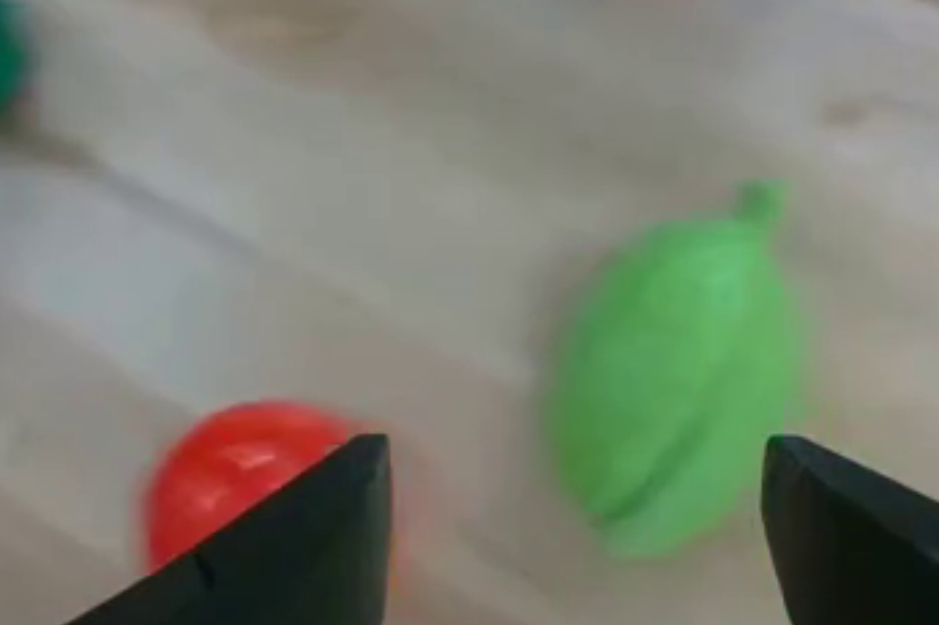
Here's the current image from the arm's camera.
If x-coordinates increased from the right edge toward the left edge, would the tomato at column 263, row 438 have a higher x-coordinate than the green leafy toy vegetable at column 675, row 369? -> yes
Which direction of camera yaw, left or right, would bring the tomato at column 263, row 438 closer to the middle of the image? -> left
